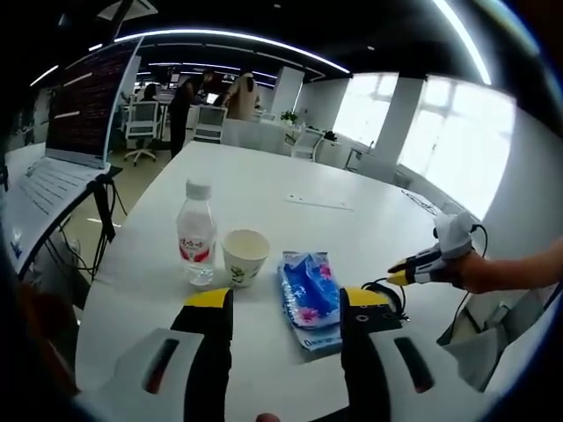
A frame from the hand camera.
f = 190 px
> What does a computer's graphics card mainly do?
Renders images for the display
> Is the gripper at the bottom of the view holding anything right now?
No, nothing
> Could you check if the spot at pixel (x=332, y=309) is closer to the camera than 0.51 m? (Y/N)
Y.
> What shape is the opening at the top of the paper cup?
The opening of the cup is round.
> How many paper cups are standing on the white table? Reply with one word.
One
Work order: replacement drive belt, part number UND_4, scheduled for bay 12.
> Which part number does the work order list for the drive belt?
UND_4
> How far away from the viewer does the blue tissue pack near (x=309, y=294) sit (m)? Number only.
0.28
> camera to the spot at pixel (x=250, y=292) distance pls
(Unit: m) Number only.
0.29
